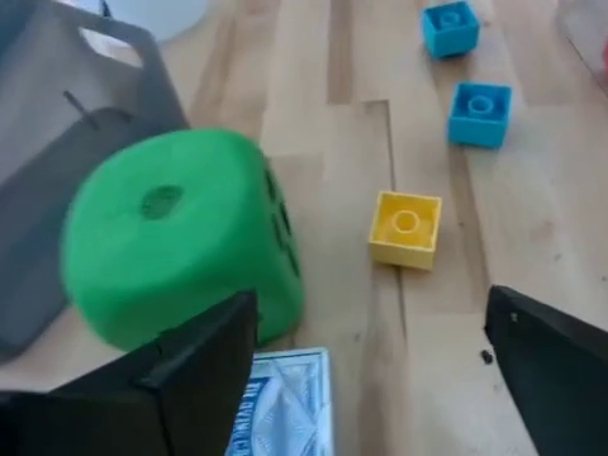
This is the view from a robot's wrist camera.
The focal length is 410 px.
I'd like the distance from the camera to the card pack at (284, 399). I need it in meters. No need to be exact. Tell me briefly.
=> Roughly 0.17 m.
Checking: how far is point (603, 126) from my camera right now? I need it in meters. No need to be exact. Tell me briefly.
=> That's 0.23 m.
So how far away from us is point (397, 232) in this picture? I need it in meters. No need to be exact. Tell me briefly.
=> 0.20 m, roughly.
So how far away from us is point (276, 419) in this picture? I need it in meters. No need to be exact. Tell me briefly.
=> The camera is 0.16 m from point (276, 419).
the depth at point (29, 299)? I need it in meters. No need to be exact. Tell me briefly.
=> 0.22 m, roughly.
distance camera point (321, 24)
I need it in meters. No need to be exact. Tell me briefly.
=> Looks like 0.34 m.
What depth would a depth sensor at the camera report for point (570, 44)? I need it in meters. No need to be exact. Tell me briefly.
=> Roughly 0.27 m from the viewpoint.
